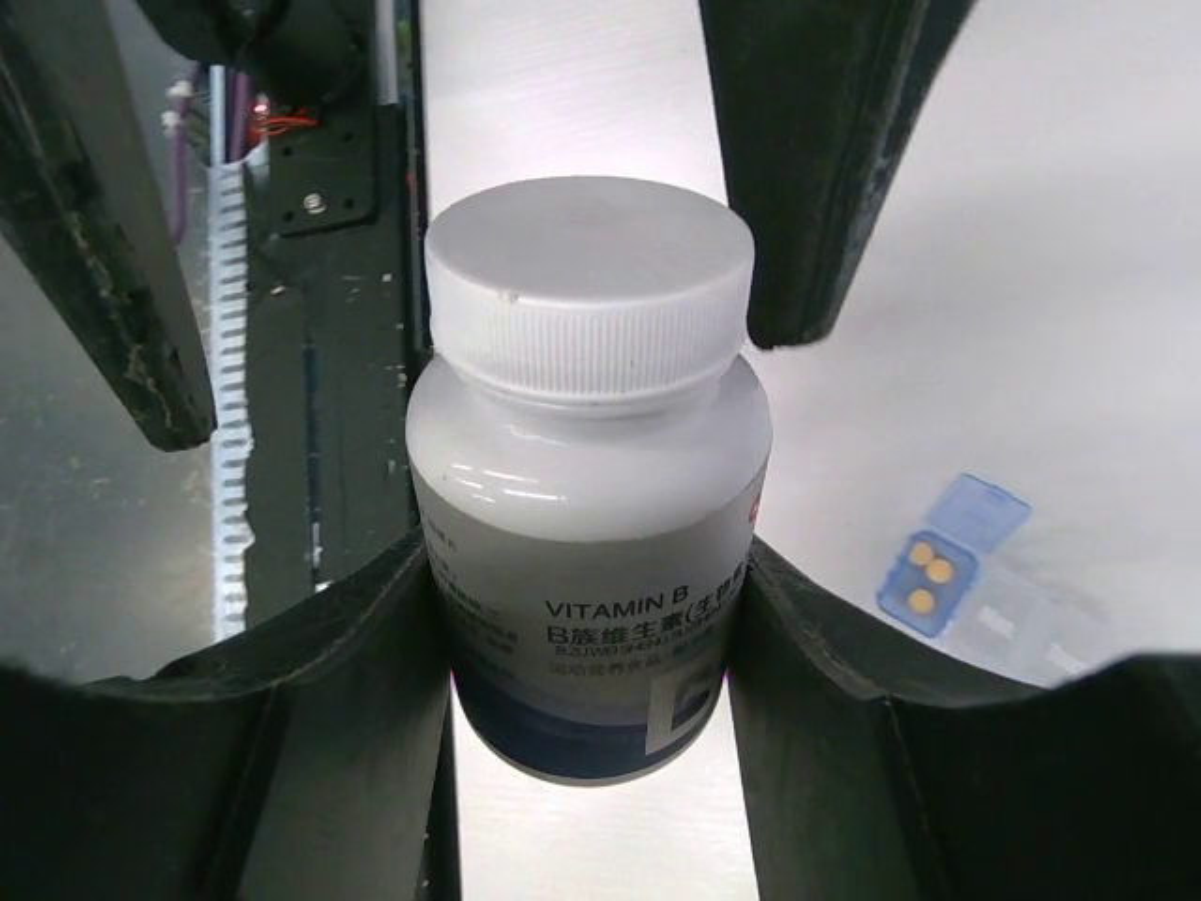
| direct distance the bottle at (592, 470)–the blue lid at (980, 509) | 24.2 cm |
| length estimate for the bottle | 9.2 cm |
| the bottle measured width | 4.5 cm |
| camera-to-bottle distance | 8.4 cm |
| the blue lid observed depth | 27.7 cm |
